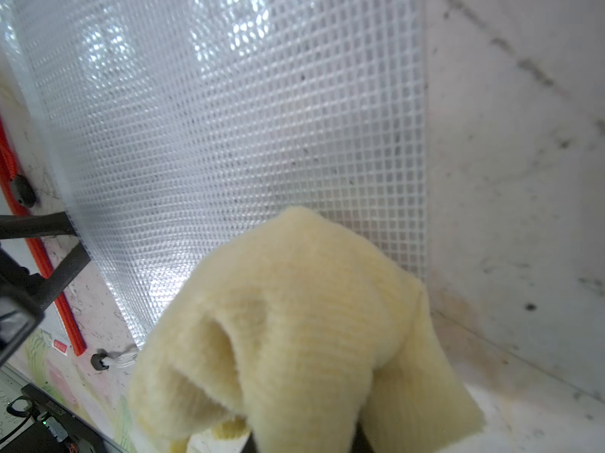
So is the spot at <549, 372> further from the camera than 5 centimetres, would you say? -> yes
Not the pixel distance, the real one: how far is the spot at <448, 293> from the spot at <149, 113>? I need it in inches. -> 5.1 inches
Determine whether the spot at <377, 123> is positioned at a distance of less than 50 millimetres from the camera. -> no
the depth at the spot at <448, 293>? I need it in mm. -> 81 millimetres
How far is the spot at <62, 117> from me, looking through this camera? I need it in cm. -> 13.1 centimetres
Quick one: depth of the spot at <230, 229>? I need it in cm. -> 10.8 centimetres
